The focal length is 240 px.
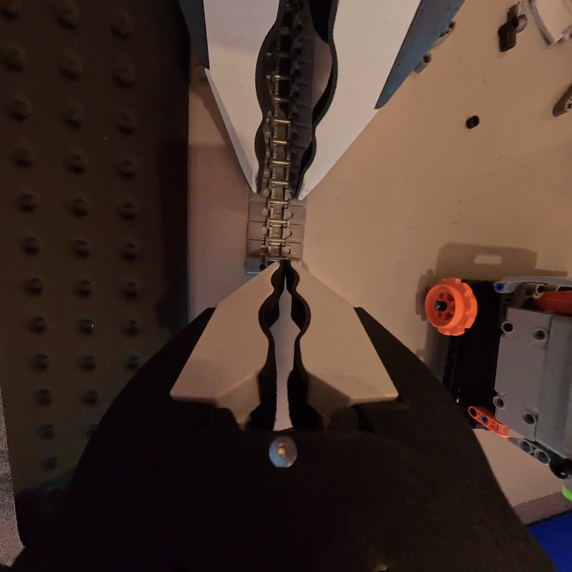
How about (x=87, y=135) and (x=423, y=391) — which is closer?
(x=423, y=391)

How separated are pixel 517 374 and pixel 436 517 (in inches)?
5.92

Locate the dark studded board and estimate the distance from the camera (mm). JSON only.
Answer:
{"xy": [77, 216], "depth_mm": 127}

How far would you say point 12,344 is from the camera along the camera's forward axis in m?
0.131

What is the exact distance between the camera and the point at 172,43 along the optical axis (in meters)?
0.127

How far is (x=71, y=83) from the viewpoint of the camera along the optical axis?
0.387ft

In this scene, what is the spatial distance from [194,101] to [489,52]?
0.677 feet

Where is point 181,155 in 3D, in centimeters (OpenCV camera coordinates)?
(-6.1, -7.7, 14.0)

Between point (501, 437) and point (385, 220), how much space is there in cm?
23.2

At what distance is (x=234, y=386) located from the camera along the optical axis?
6.6 cm

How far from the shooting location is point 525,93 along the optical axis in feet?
0.581

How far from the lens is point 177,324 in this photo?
14.9 cm

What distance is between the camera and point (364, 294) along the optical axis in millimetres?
182

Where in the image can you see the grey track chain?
(277,229)

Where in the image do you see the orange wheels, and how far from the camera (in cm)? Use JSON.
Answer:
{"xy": [450, 306], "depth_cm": 16.4}

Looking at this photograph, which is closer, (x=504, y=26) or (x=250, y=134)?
(x=250, y=134)

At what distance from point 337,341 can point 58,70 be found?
0.592ft

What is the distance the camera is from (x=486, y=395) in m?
0.169

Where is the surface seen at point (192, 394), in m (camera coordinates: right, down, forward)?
(-0.025, 0.029, 0.064)

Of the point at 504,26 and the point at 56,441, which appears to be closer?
the point at 56,441
